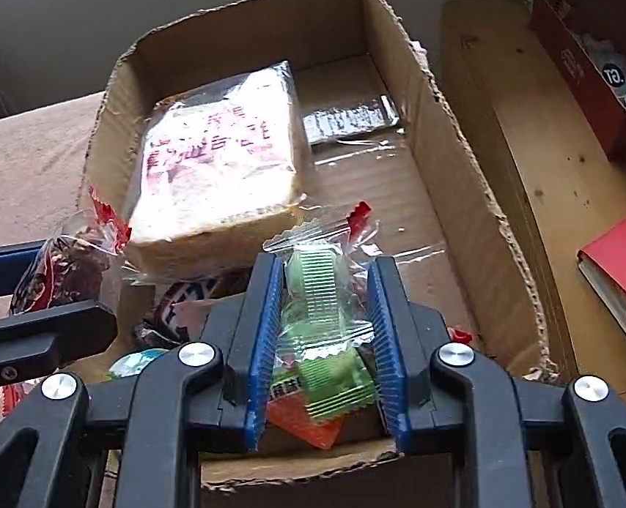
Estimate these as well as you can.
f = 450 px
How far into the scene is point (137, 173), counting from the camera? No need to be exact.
About 21 centimeters.
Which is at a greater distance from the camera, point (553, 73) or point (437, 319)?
Point (553, 73).
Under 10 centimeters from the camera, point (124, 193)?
Nope.
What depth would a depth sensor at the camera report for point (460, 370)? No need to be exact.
About 8 centimeters.
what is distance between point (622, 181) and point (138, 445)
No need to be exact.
About 59 centimeters.
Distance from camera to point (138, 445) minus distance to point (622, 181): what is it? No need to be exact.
About -41 centimeters.
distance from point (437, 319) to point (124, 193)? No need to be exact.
About 19 centimeters.
